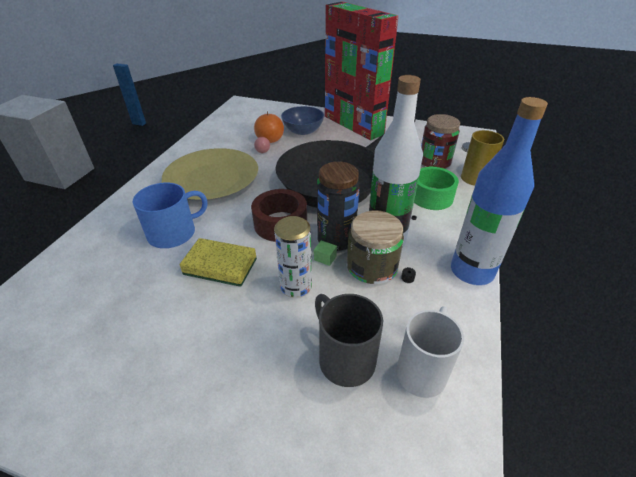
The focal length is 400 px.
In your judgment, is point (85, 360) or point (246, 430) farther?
point (85, 360)

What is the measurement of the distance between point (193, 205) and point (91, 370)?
1.264 feet

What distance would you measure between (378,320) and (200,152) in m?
0.663

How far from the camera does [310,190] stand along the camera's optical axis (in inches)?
34.27

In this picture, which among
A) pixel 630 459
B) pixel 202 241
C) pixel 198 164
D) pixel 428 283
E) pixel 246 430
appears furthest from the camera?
pixel 630 459

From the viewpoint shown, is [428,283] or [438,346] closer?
[438,346]

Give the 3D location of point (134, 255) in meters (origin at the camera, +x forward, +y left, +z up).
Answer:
(0.725, 0.336, -0.031)

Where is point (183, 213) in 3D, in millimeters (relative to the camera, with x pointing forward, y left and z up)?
(719, 245, 46)

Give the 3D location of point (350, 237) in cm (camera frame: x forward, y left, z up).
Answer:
(64.3, -5.2, 0.2)

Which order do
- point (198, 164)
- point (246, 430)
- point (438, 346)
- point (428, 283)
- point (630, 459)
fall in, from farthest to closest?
point (630, 459) → point (198, 164) → point (428, 283) → point (438, 346) → point (246, 430)

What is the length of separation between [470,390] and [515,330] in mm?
1163

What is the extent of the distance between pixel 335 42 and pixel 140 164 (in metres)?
1.863

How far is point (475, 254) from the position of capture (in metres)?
0.628

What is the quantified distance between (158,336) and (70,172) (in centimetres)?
211.8

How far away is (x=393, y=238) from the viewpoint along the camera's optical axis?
24.15 inches

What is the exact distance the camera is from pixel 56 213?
209.7 centimetres

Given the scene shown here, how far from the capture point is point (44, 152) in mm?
2103

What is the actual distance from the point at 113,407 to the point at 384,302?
411mm

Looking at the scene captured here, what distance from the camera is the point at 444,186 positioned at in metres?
0.866

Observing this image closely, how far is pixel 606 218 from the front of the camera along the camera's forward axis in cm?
204.7

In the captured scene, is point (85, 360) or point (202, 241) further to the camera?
point (202, 241)

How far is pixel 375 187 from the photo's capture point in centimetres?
65.7

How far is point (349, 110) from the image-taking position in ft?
3.485
